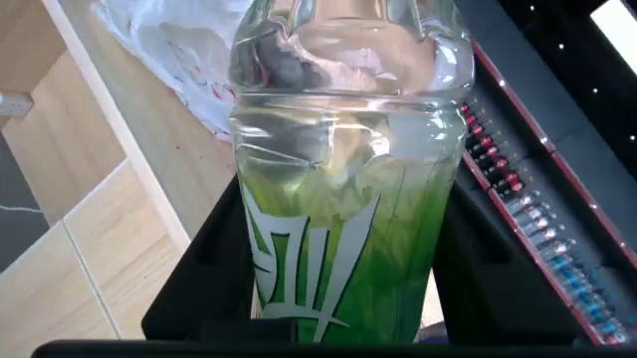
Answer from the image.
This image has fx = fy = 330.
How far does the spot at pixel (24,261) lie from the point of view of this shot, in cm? 38.0
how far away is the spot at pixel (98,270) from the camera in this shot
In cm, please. 32.4
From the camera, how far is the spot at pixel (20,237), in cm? 100.5
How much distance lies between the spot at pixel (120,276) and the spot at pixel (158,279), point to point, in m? 0.049
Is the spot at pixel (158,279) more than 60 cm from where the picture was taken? no
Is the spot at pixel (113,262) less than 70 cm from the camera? yes
